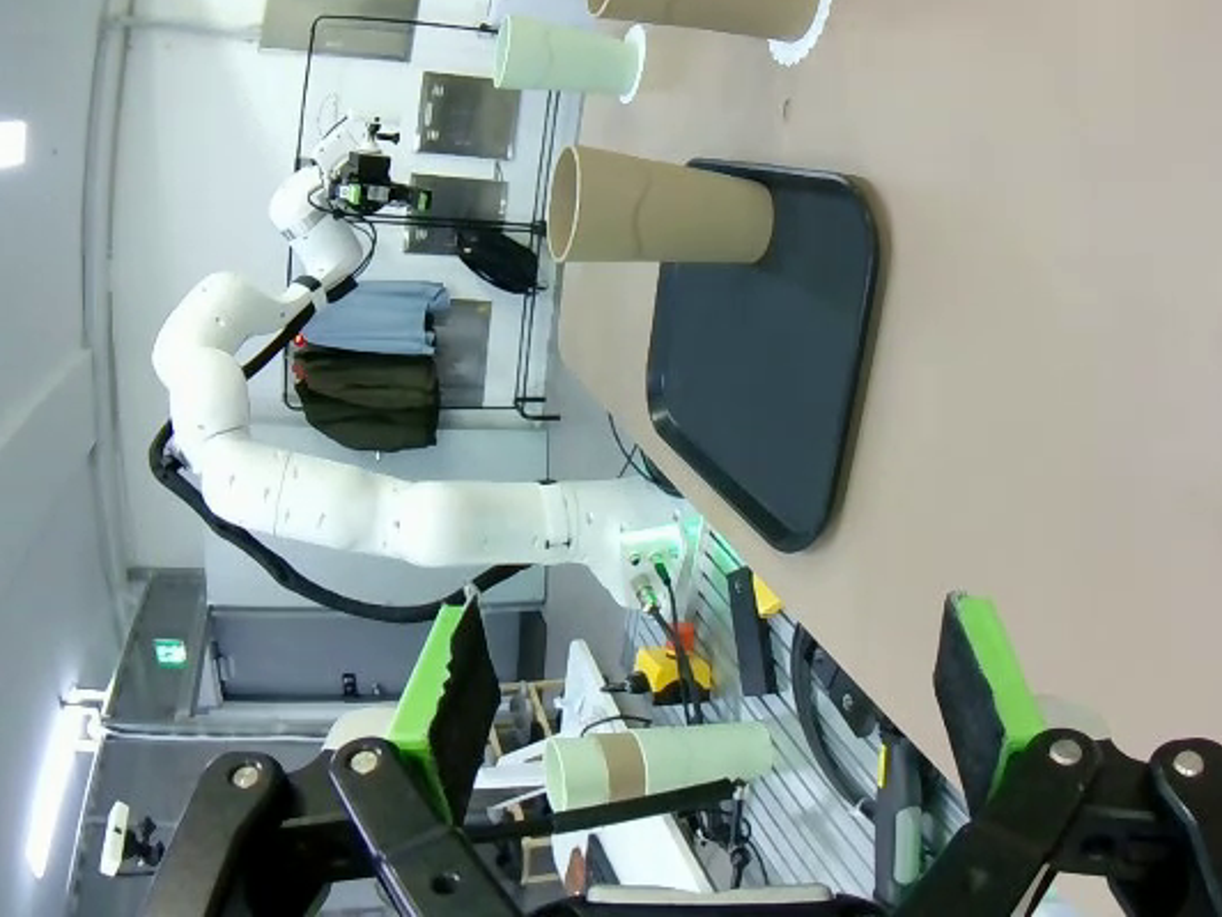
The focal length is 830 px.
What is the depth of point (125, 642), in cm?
370.4
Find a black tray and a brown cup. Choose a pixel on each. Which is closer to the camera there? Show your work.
Black tray: at (756, 348), depth ~ 64.5 cm
Brown cup: at (619, 205), depth ~ 55.9 cm
Comparison: 55.9 < 64.5
Closer to the camera: brown cup
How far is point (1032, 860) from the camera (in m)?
0.076
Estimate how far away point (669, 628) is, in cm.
105.1
